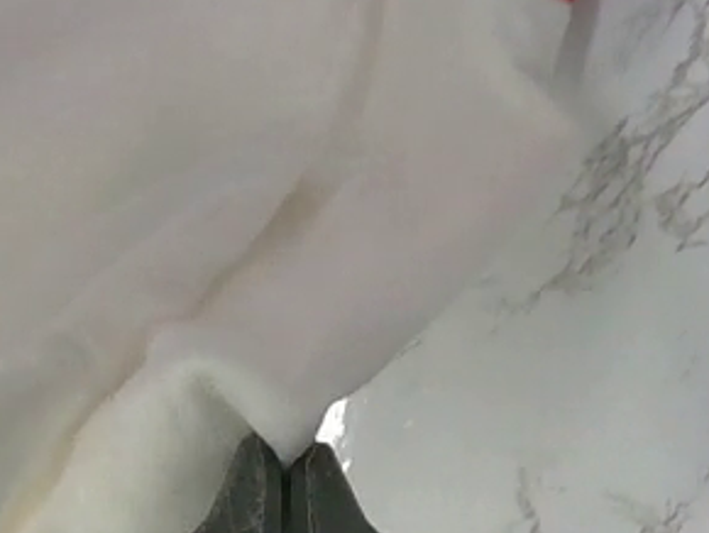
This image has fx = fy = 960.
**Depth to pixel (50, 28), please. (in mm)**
262 millimeters

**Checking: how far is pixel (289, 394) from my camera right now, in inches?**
5.7 inches

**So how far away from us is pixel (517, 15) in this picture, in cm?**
27.0 centimeters

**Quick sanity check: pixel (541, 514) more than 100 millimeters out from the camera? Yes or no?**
yes

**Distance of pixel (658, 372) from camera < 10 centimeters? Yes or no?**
no

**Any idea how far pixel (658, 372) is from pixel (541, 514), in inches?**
2.2 inches

